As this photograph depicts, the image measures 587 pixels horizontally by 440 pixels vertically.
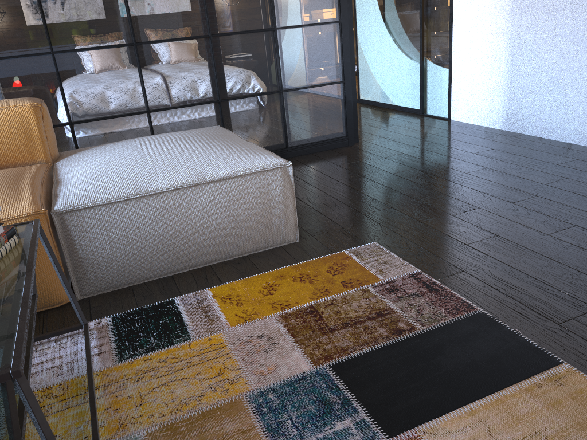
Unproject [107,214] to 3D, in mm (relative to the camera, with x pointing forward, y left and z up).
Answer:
(1755, 642, 30)

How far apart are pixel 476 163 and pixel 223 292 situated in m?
1.81

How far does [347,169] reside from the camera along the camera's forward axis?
3.03m

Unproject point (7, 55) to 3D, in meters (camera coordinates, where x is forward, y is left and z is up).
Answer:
(2.61, 1.47, 0.86)

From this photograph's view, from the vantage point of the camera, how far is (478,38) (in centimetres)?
357

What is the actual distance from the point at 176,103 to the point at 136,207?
140 cm

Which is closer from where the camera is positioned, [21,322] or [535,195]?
[21,322]

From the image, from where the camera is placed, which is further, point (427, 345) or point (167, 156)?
point (167, 156)

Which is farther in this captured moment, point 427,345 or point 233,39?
point 233,39

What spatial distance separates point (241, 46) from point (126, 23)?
26.0 inches

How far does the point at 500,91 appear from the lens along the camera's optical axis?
351 centimetres

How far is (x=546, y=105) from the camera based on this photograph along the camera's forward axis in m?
3.19

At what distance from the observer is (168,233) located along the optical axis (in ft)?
6.05

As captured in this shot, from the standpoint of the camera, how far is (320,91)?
3.36 m

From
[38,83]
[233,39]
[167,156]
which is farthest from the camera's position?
[233,39]

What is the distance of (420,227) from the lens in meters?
2.13

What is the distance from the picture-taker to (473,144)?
3.29m

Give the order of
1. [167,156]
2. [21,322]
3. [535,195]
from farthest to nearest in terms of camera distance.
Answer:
[535,195] → [167,156] → [21,322]

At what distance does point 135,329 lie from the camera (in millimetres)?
1582

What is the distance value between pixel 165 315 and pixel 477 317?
960mm

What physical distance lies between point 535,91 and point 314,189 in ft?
5.42

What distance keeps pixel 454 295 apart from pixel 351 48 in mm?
2280

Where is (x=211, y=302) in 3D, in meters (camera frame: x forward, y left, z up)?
(1.69, 0.27, -0.26)
